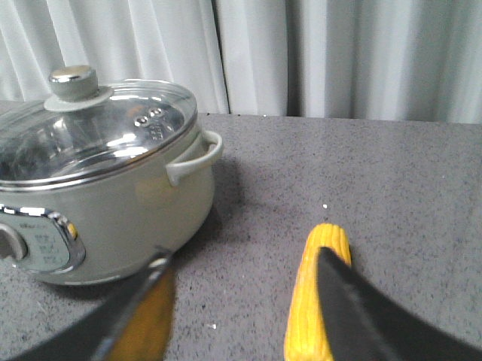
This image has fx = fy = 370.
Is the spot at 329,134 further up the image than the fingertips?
Yes
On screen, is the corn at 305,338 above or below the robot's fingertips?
Below
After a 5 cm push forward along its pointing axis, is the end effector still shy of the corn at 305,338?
Yes
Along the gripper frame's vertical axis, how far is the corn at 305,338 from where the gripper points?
Down: 13.5 cm
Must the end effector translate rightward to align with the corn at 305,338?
Yes
